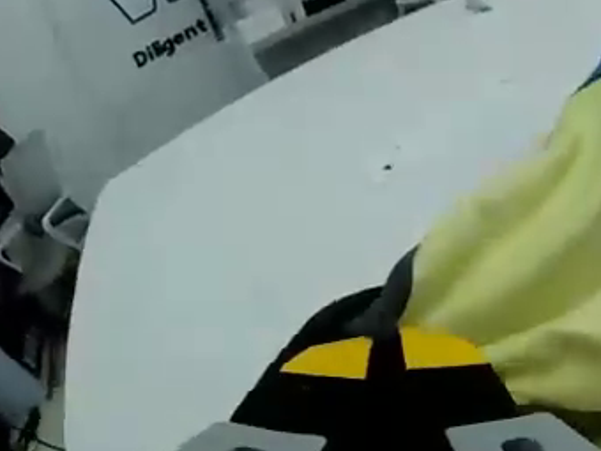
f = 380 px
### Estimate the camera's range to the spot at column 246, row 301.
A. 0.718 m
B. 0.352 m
B.

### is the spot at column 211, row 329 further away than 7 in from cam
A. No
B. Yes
B.

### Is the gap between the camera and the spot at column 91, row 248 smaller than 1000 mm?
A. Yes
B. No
A.

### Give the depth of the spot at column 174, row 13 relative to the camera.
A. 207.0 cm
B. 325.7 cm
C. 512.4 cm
A.

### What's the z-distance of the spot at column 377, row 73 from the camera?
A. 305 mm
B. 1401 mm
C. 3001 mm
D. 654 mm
D.

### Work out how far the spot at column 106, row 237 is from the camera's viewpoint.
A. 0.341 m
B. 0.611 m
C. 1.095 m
B.

